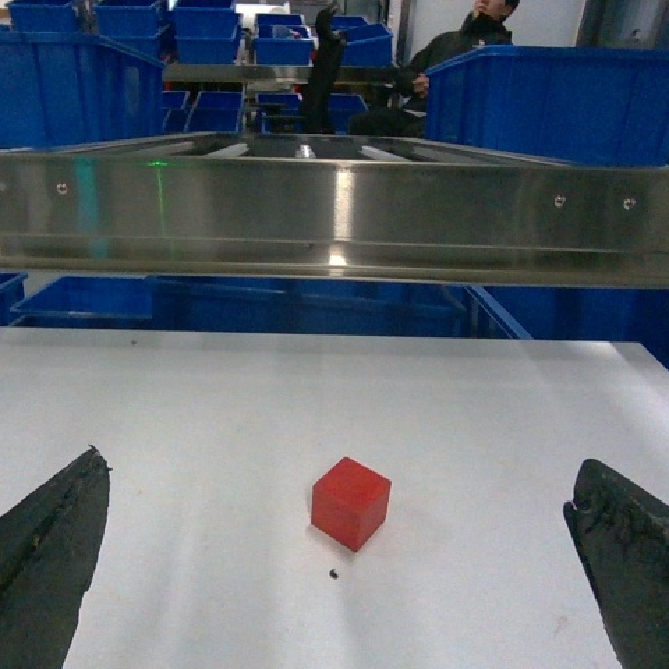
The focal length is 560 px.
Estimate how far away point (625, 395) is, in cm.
49.2
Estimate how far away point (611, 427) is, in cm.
45.2
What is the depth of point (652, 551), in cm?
7.9
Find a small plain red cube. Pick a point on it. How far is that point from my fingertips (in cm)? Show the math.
Where the fingertips would meet: at (338, 473), depth ≈ 10.1 cm
Small plain red cube: at (350, 498), depth ≈ 33.4 cm
Ahead = object depth − fingertip depth = 33.4 − 10.1 = 23.3 cm
Right of the fingertips ≈ 2.8 cm
Down from the fingertips ≈ 6.8 cm
Straight-line distance = √(ahead² + right² + down²) = √(23.3² + 2.8² + 6.8²) = 24.4 cm
